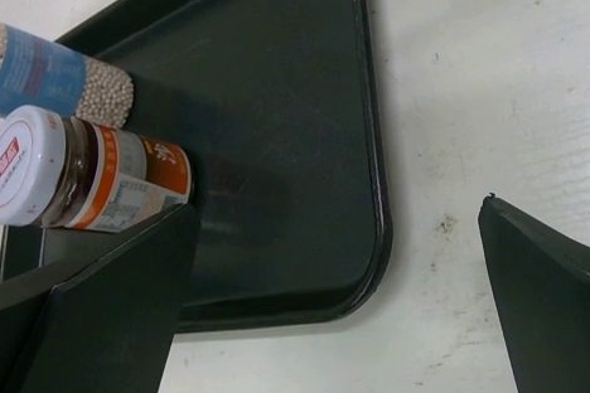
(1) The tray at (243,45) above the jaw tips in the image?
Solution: Yes.
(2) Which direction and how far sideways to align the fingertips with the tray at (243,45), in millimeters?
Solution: 63mm left or so.
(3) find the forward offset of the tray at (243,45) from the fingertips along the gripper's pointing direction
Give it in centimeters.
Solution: I'd say 17.1cm.
